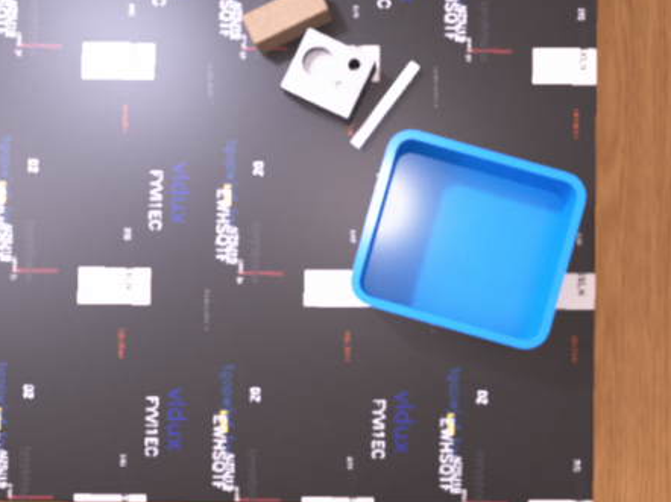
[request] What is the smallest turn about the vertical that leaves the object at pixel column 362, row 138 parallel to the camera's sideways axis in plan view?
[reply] About 53°
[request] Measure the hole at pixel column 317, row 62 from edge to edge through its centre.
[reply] About 3 cm
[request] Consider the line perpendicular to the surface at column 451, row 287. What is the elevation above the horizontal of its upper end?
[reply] About 90°
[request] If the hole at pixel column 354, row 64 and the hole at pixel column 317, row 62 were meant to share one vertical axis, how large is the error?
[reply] About 3 cm
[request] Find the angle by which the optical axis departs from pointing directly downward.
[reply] About 7°
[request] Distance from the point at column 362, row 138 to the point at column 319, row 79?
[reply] About 6 cm
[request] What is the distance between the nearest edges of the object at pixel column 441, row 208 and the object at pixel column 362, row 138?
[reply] About 3 cm
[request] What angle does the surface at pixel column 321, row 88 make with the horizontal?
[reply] About 0°
